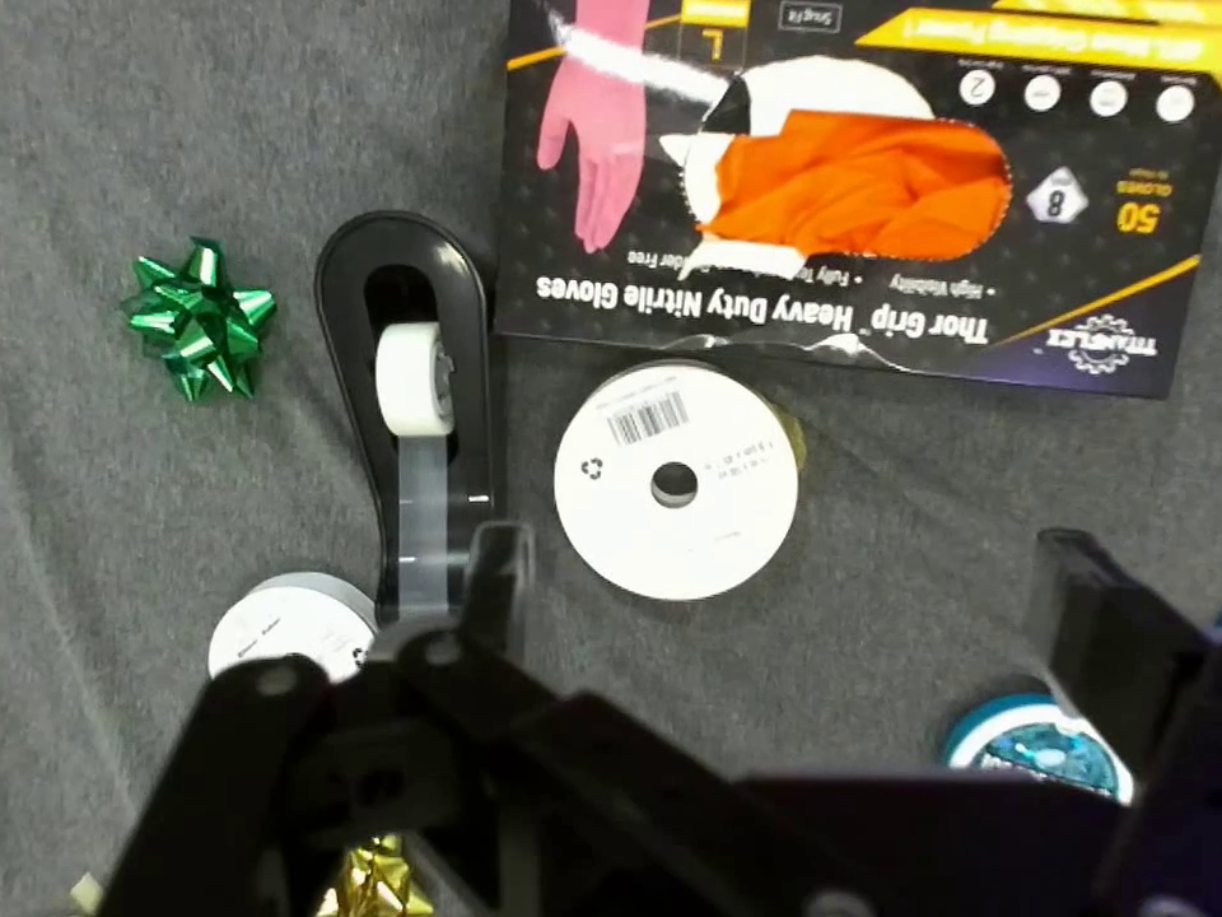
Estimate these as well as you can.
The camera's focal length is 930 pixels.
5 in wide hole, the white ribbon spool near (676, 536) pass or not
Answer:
yes
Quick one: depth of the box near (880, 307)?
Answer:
32.3 cm
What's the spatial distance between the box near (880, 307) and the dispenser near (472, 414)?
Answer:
15.3 cm
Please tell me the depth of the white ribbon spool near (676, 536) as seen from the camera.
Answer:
39.2 cm
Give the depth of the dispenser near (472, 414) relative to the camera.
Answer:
35.3 cm
